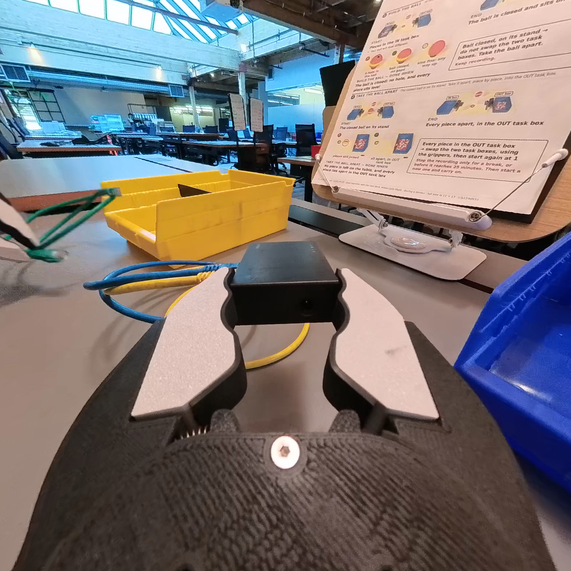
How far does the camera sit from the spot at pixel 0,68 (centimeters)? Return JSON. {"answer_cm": 474.1}
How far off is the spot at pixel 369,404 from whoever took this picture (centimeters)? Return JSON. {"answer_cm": 6.4}
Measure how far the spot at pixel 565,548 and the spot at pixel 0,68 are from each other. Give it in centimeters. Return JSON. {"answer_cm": 863.3}
